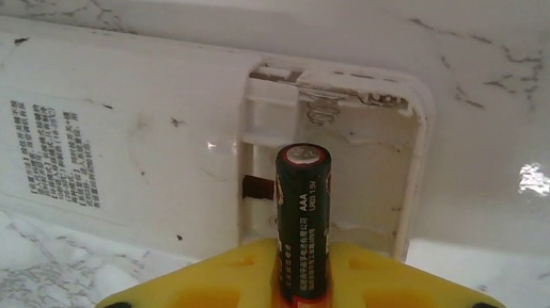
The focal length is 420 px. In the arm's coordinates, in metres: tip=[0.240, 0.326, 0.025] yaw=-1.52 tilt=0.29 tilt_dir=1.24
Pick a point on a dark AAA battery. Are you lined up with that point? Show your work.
Dark AAA battery: pixel (302, 213)
Spot straight below the gripper: (303, 261)
Error right in the image ~ 0.003 m
Error up in the image ~ 0.020 m
Image right, in the arm's axes = (cos(yaw), sin(yaw)) = (cos(-1.52), sin(-1.52)) = (0.051, -0.999)
Image up, in the arm's axes = (-sin(yaw), cos(yaw)) = (0.999, 0.051)
Move = error right * image right + error up * image up = 0.003 * (0.051, -0.999) + 0.020 * (0.999, 0.051) = (0.020, -0.002) m
Goal = tip + move = (0.240, 0.326) + (0.020, -0.002) = (0.260, 0.324) m
Distance to move = sqrt(0.020**2 + (-0.002)**2) = 0.02010 m
Lined up (within 0.02 m)? 0.02010 >= 0.02, so no
